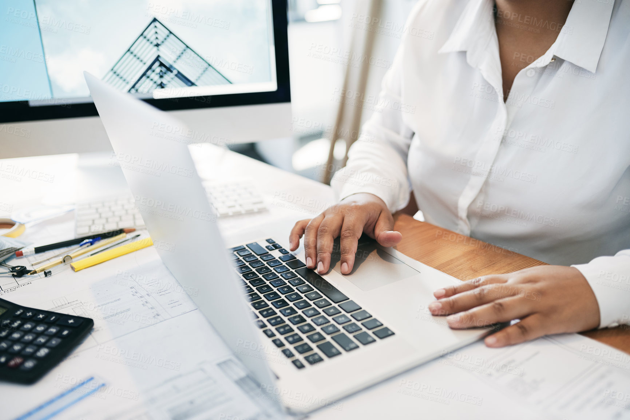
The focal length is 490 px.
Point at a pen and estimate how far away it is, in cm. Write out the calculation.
Pixel: (70, 242)
Edges: (15, 254), (133, 228)
Apparent size = √((133 - 15)² + (254 - 228)²) = 121 px
Physical size ≈ 14.3 cm
Distance from the camera = focal length · physical size / apparent size = 490 · 14.3 / 121 = 57.9 cm
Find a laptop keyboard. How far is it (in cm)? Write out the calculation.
Pixel: (301, 307)
Edges: (230, 250), (359, 348)
Apparent size = √((359 - 230)² + (348 - 250)²) = 162 px
Physical size ≈ 14.7 cm
Distance from the camera = focal length · physical size / apparent size = 490 · 14.7 / 162 = 44.5 cm
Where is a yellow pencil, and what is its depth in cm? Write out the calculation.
Pixel: (79, 253)
Edges: (28, 273), (125, 234)
Apparent size = √((125 - 28)² + (273 - 234)²) = 105 px
Physical size ≈ 12.2 cm
Distance from the camera = focal length · physical size / apparent size = 490 · 12.2 / 105 = 56.9 cm
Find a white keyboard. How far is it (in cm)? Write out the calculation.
Pixel: (131, 216)
Edges: (75, 218), (258, 196)
Apparent size = √((258 - 75)² + (218 - 196)²) = 184 px
Physical size ≈ 25.2 cm
Distance from the camera = focal length · physical size / apparent size = 490 · 25.2 / 184 = 67.1 cm
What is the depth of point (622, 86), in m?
0.566
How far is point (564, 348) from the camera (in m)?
0.420
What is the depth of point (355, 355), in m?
0.395
